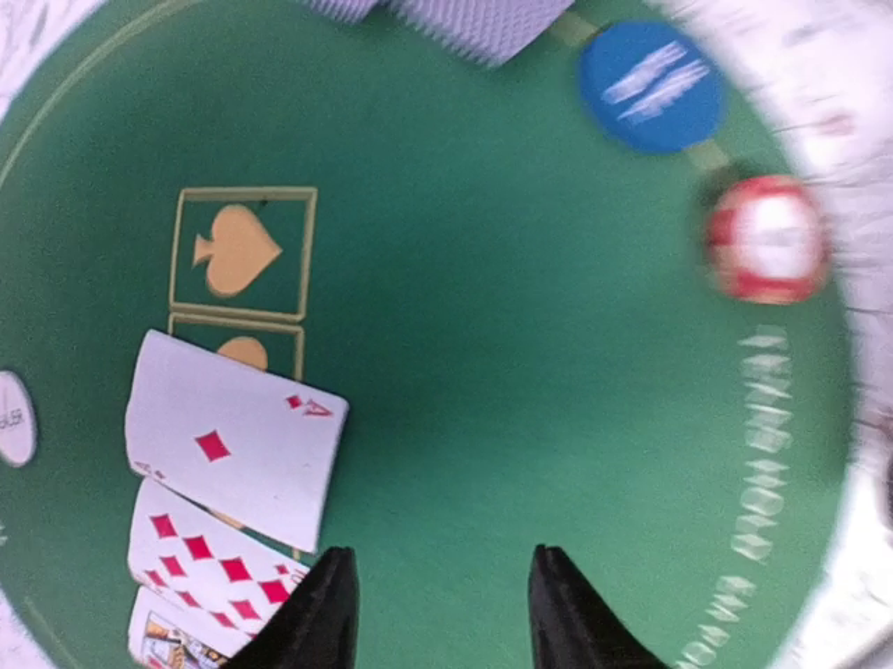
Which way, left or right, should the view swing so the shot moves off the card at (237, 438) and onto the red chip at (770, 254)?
right

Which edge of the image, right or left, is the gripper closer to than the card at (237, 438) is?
right

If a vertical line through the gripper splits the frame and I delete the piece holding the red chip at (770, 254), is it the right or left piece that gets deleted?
right

